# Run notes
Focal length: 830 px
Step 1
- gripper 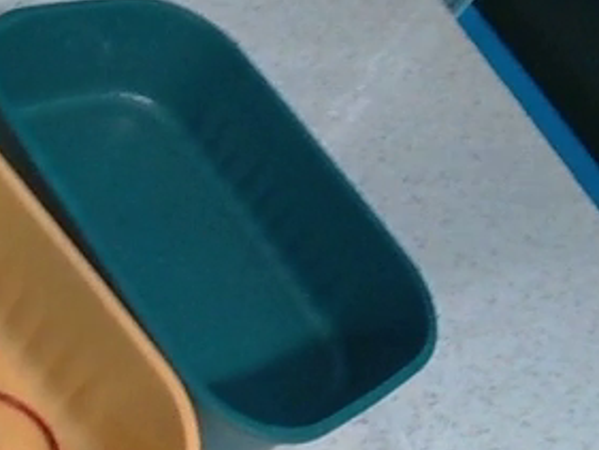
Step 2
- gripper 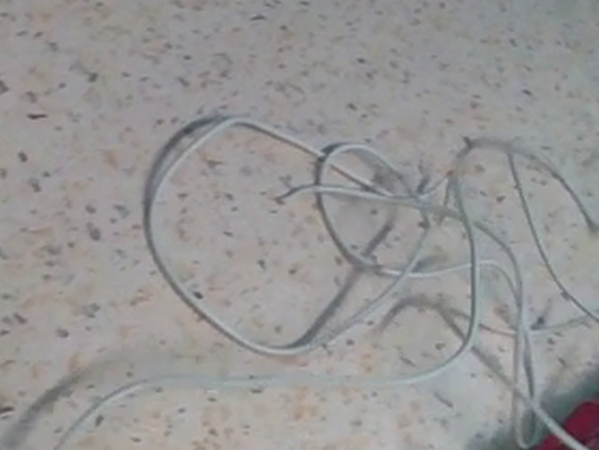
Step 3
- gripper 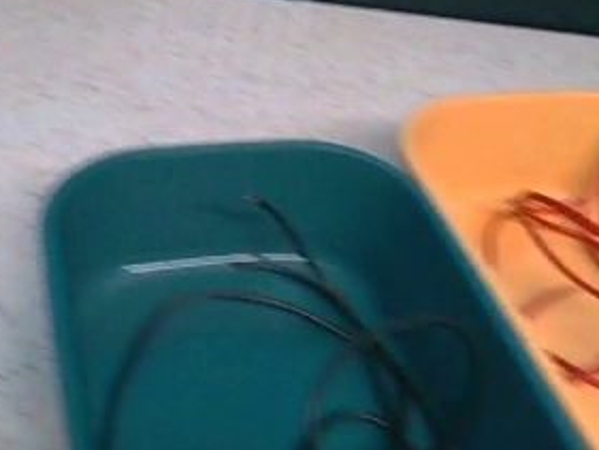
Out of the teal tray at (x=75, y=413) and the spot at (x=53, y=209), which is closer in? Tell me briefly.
That's the teal tray at (x=75, y=413).
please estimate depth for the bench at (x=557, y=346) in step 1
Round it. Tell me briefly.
0.58 metres or so.
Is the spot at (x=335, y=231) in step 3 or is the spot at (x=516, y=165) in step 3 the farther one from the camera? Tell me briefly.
The farther one is the spot at (x=516, y=165) in step 3.
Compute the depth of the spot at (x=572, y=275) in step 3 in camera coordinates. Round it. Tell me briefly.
Its depth is about 0.43 metres.
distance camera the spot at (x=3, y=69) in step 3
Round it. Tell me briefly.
Around 0.49 metres.
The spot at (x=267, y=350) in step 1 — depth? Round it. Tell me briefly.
It's about 0.43 metres away.
